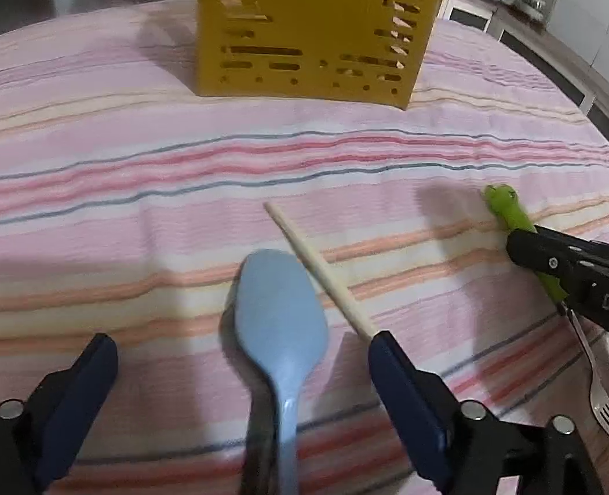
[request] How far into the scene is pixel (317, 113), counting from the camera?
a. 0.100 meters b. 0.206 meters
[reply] b
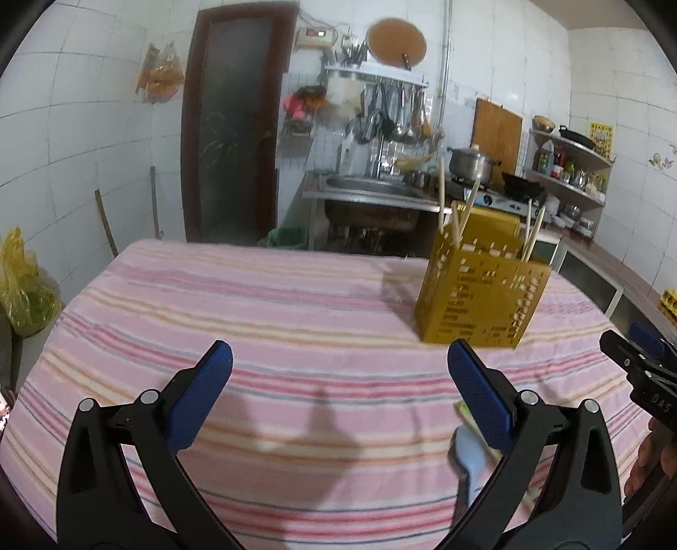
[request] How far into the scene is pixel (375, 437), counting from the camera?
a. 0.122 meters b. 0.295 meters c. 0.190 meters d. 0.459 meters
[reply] c
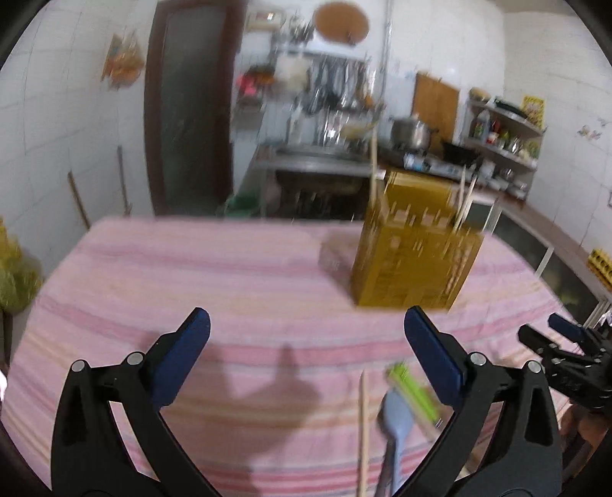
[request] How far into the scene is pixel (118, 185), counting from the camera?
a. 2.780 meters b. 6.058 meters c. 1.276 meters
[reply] c
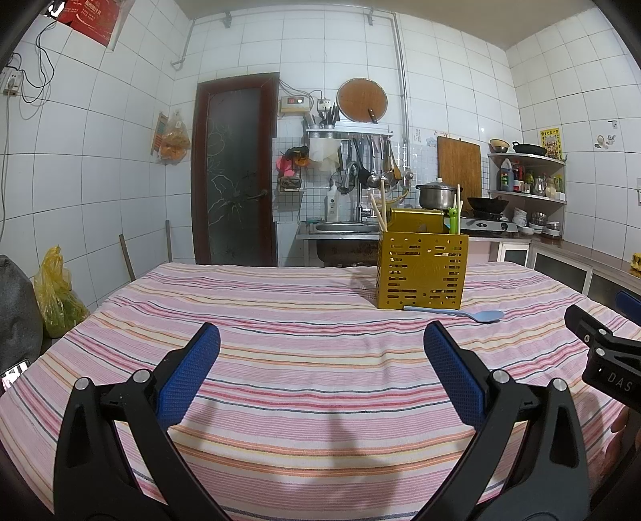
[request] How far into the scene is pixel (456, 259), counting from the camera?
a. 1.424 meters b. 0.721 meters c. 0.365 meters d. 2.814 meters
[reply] c
